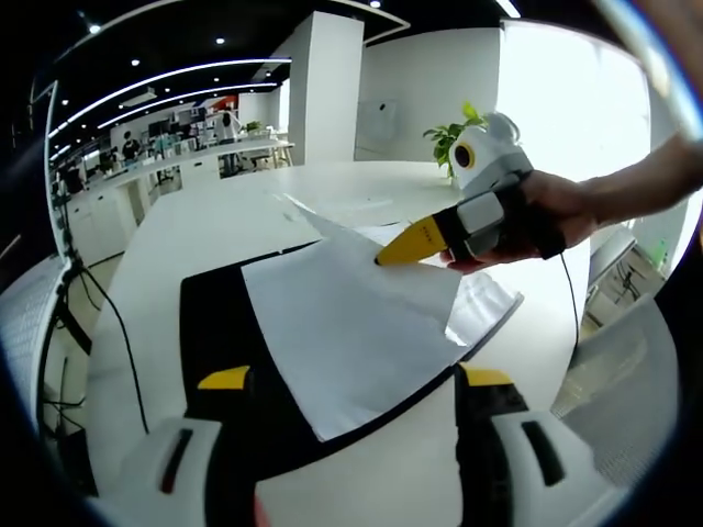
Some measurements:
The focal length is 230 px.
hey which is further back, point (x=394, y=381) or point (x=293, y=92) point (x=293, y=92)
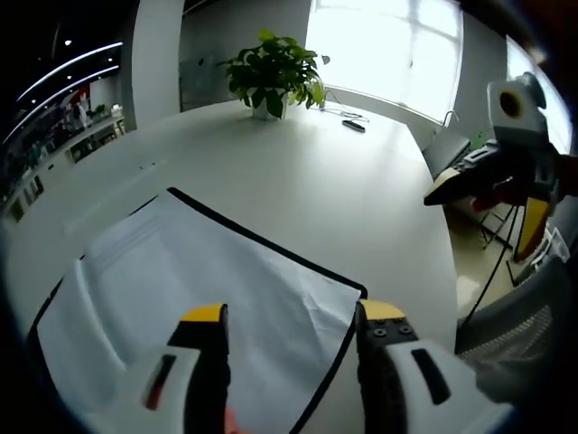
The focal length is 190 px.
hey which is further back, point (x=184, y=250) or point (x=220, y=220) point (x=220, y=220)
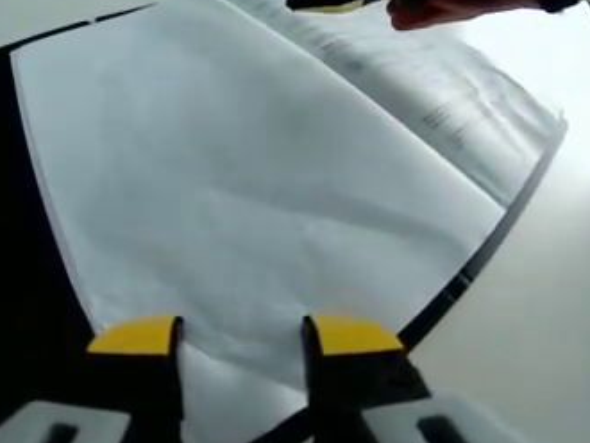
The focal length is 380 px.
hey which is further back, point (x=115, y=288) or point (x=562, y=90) point (x=562, y=90)
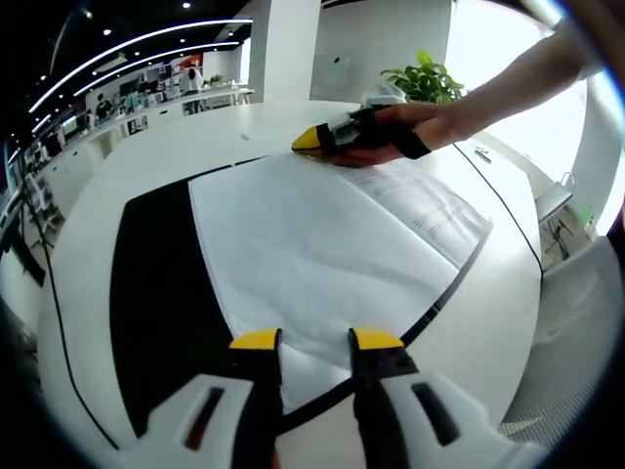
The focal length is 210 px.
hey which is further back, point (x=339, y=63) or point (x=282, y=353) point (x=339, y=63)
